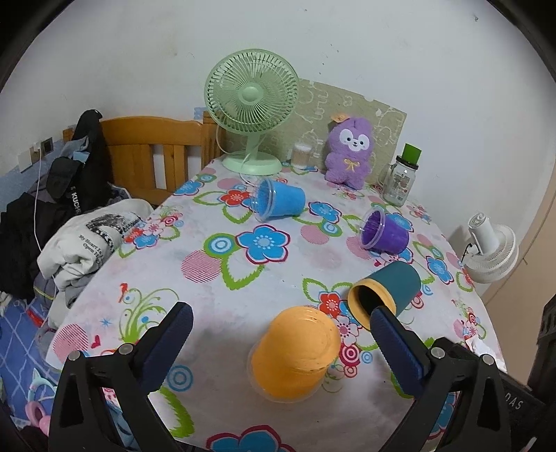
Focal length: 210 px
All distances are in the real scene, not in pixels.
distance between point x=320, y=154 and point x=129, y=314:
66 cm
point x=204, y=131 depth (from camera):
59 cm
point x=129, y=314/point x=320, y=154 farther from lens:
Point x=320, y=154
